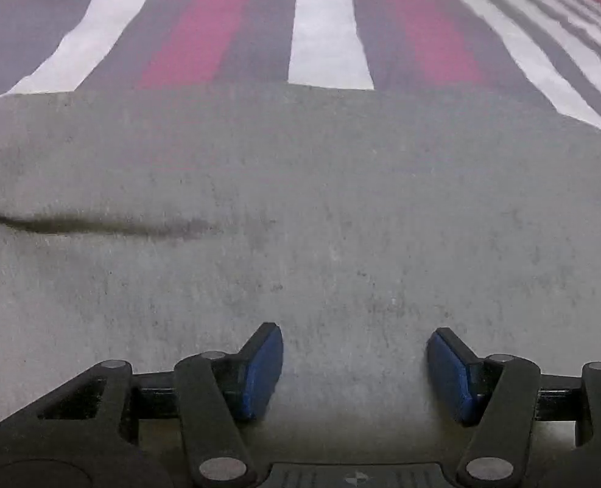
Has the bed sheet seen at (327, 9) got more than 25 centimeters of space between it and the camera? Yes
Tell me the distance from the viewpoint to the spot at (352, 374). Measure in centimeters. 13.1 centimeters
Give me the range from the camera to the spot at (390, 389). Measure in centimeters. 12.9 centimeters
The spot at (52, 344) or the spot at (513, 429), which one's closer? The spot at (513, 429)
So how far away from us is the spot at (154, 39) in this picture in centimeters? 28.8 centimeters
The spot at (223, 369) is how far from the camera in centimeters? 10.5 centimeters
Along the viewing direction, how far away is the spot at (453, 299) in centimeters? 14.8 centimeters
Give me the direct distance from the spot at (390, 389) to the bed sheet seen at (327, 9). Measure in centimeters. 33.8 centimeters
